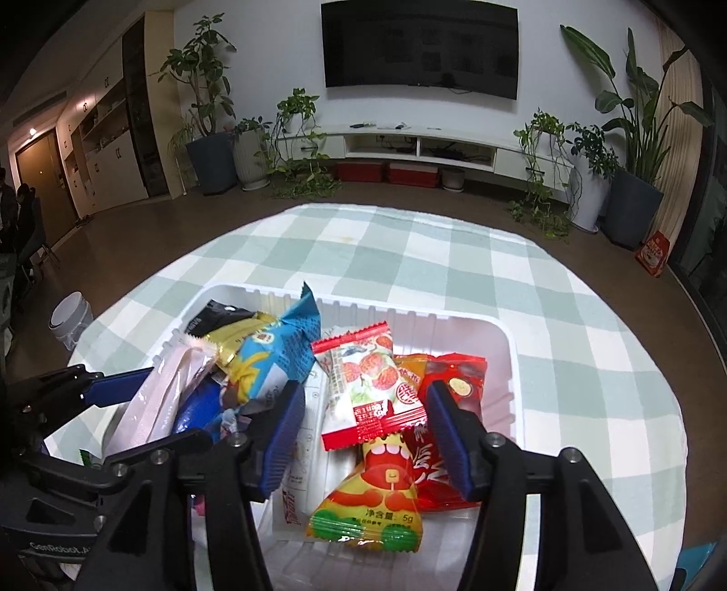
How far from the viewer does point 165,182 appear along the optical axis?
2092 mm

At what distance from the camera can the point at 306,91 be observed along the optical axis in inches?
60.76

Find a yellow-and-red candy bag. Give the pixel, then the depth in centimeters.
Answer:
(377, 499), 8.8 centimeters

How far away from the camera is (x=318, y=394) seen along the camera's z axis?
0.465ft

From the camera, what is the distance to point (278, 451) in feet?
0.25

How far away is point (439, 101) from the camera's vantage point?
144.5 cm

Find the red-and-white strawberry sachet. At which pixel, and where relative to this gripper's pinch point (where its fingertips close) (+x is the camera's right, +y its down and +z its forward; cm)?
(367, 387), offset (0.0, -0.4, -0.6)

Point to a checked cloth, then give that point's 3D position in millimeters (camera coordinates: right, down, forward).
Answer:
(569, 341), at (198, 25, 217)

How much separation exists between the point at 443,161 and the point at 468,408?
1.86 metres

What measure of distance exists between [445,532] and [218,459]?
0.14 m

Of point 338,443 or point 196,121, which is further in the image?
point 196,121

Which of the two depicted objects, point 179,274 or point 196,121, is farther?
point 196,121

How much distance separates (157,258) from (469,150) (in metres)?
2.16

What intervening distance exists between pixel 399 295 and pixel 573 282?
0.23 m

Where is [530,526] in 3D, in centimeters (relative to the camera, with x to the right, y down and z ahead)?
(10.5, 13.3, 11.4)

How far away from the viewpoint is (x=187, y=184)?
2.17m

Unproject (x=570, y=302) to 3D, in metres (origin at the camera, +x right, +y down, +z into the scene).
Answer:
(0.233, -0.015, 0.253)

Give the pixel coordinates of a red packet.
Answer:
(454,382)

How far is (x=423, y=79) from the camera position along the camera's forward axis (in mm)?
1324

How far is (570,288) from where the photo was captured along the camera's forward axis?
269mm

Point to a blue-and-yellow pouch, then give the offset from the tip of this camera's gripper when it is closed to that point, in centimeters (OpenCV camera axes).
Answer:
(272, 350), offset (-4.4, -2.0, -0.3)

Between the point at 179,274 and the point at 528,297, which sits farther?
the point at 179,274
